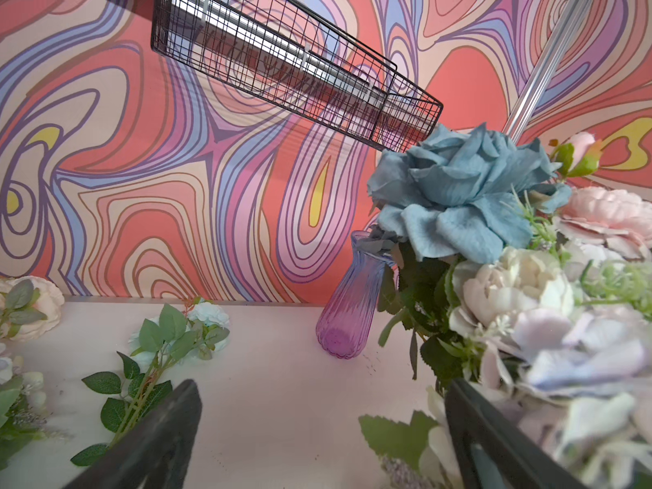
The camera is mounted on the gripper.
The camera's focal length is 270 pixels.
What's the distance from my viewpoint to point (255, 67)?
45.3 centimetres
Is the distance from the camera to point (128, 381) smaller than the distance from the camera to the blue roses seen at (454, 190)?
No
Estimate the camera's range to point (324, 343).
54.0 centimetres
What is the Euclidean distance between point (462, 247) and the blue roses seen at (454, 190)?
2.7 centimetres
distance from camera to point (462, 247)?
12.4 centimetres
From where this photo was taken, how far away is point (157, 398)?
34.7 centimetres
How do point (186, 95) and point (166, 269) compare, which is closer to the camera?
Point (186, 95)
